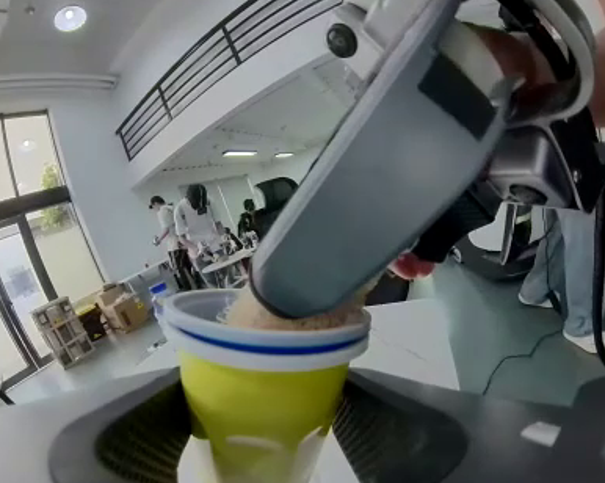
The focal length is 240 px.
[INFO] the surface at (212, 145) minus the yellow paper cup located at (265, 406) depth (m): 4.12
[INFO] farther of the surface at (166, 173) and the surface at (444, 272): surface at (166, 173)
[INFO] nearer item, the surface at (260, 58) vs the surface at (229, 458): surface at (229, 458)
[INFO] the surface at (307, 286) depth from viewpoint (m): 0.06
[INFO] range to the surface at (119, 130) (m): 3.64
